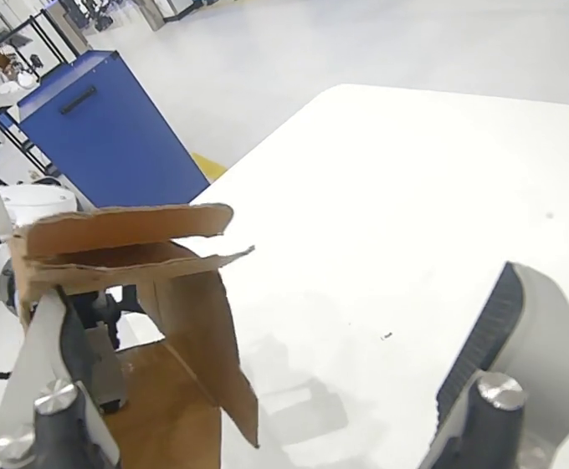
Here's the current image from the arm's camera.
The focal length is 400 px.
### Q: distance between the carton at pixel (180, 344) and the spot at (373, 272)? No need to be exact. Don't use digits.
twenty-nine centimetres

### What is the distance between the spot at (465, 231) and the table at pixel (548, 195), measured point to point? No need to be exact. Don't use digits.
nine centimetres

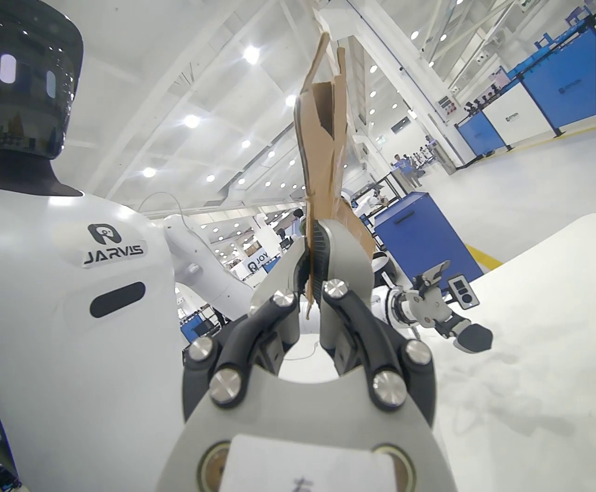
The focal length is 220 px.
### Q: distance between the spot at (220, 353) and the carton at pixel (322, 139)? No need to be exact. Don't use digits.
eleven centimetres

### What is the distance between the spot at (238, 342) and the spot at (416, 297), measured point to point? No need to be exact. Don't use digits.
forty-two centimetres

